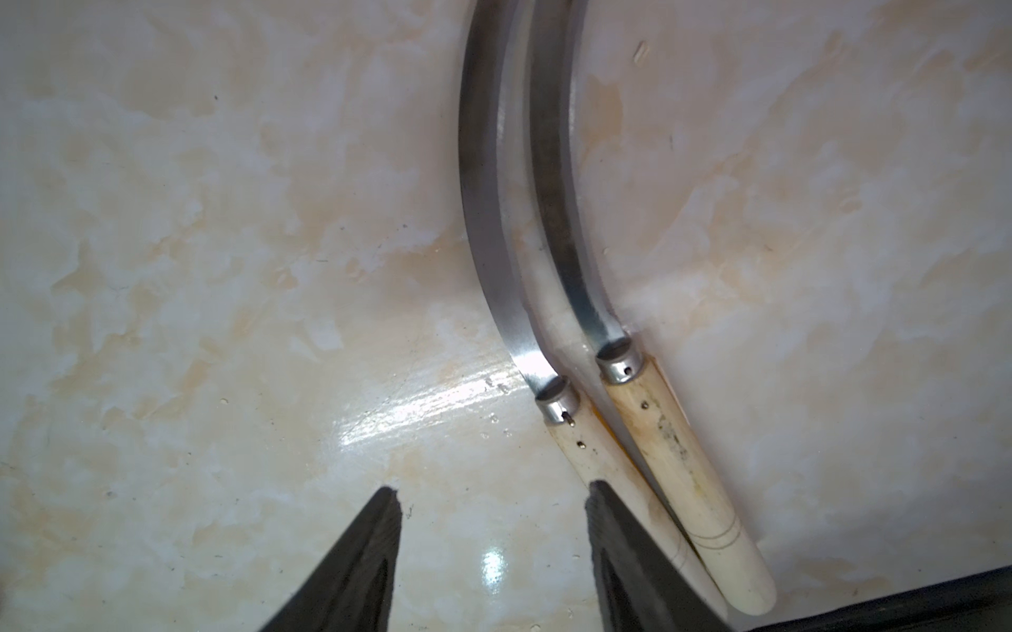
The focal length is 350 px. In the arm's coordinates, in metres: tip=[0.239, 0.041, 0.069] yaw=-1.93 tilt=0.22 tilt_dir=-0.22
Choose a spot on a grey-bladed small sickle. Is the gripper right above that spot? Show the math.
Grey-bladed small sickle: at (483, 108)
Spot straight below the gripper: (500, 387)
Gap right in the picture ~ -0.006 m
Gap up in the picture ~ 0.105 m
Picture right, in the arm's axes = (cos(yaw), sin(yaw)) = (cos(-1.93), sin(-1.93)) = (-0.352, -0.936)
Picture up, in the arm's axes = (-sin(yaw), cos(yaw)) = (0.936, -0.352)
Move = gap right * picture right + gap up * picture up = -0.006 * (-0.352, -0.936) + 0.105 * (0.936, -0.352) = (0.100, -0.031) m
Target = tip + move = (0.239, 0.041) + (0.100, -0.031) = (0.339, 0.010) m
Distance to move = sqrt(0.100**2 + (-0.031)**2) = 0.105 m
Lined up (within 0.02 m)? 0.105 >= 0.02, so no
